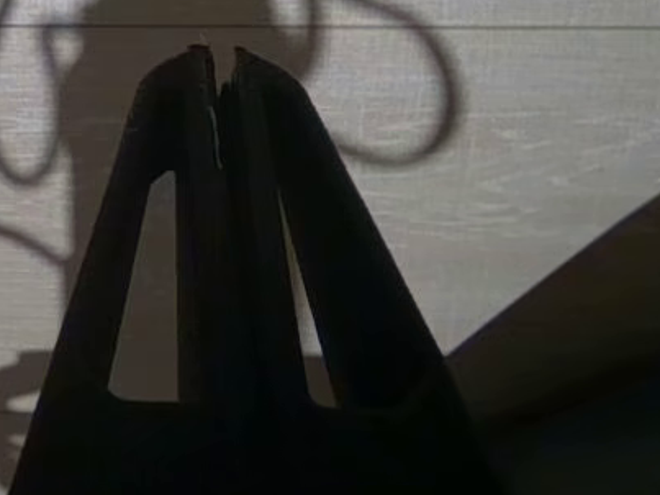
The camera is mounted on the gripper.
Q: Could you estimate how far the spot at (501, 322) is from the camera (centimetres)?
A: roughly 52.4cm
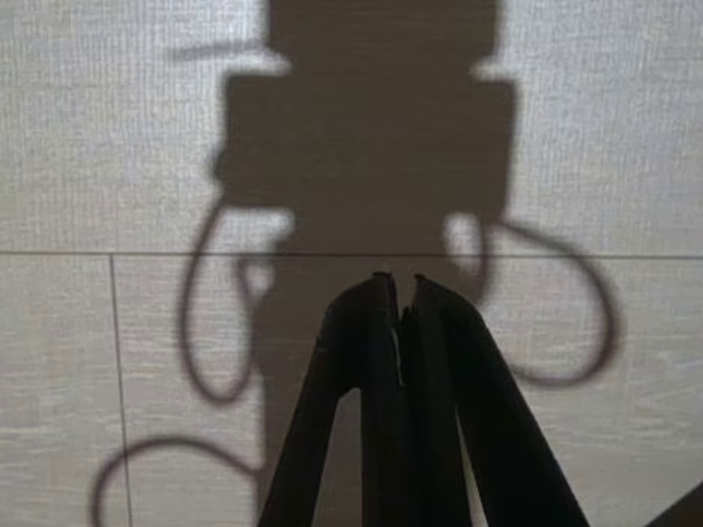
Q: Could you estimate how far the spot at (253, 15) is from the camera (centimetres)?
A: roughly 42.5cm
